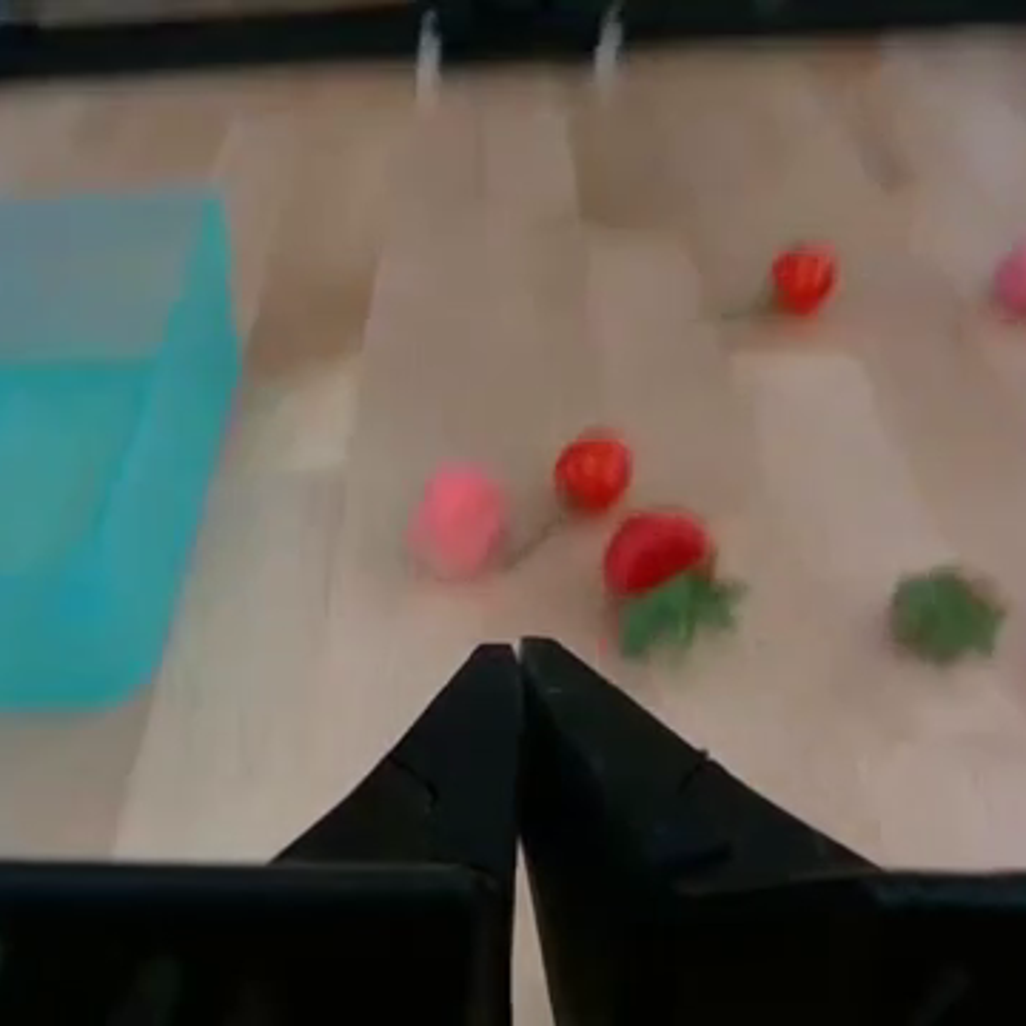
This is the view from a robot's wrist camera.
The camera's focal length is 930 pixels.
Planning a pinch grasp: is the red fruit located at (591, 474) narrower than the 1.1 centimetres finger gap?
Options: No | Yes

No

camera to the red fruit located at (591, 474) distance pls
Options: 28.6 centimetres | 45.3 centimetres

28.6 centimetres

